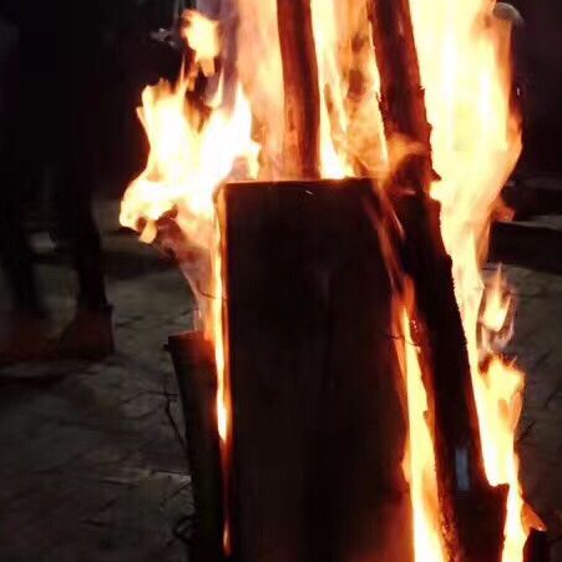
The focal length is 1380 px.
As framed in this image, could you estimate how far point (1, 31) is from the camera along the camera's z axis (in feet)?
26.3

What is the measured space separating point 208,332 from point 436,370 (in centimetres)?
52

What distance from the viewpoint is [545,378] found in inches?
250

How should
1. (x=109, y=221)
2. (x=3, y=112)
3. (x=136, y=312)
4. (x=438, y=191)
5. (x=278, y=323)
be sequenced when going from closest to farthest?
(x=278, y=323) → (x=438, y=191) → (x=3, y=112) → (x=136, y=312) → (x=109, y=221)

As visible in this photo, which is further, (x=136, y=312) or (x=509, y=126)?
(x=136, y=312)

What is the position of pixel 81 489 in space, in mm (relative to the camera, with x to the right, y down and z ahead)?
(-692, 722, 4938)

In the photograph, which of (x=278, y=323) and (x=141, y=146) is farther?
(x=141, y=146)

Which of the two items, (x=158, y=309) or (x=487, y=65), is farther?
(x=158, y=309)

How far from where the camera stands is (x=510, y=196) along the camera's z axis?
34.4ft

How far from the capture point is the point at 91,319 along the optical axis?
6446mm

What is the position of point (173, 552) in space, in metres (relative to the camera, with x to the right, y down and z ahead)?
(-0.33, 0.85, 4.43)

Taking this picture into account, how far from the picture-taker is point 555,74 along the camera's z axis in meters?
14.8

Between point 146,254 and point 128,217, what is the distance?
5.33m

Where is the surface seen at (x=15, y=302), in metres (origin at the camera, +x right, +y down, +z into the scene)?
(-1.19, 0.09, 6.33)

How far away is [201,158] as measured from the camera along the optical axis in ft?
10.4

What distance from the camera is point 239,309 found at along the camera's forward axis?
2.47 meters

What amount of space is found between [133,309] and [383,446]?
5195mm

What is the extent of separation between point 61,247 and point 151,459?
4.02m

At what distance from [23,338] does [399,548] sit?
408 centimetres

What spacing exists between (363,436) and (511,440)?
472 mm

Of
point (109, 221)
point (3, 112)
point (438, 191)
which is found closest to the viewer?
point (438, 191)

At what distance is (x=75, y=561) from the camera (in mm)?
4350

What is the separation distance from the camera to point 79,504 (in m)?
4.81
